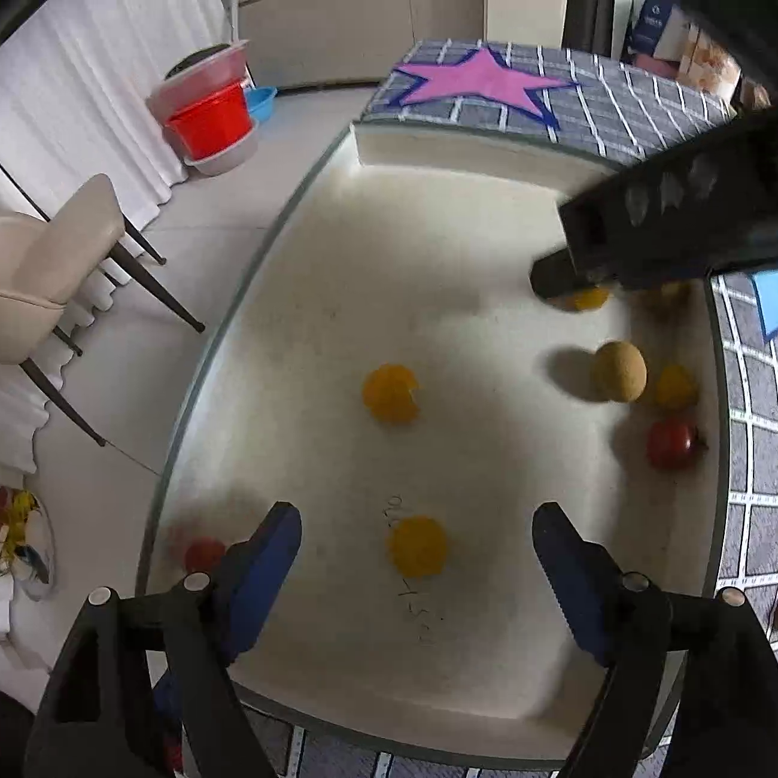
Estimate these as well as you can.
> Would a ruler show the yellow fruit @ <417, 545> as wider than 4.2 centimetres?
nope
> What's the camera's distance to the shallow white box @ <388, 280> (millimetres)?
It's 171 millimetres away.
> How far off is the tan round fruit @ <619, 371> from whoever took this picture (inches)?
Around 5.1 inches.
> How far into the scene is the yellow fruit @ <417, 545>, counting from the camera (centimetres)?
11.9 centimetres from the camera.
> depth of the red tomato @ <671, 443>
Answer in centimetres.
Looks like 12.1 centimetres.
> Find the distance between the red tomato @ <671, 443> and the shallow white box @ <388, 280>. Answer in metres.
roughly 0.147 metres
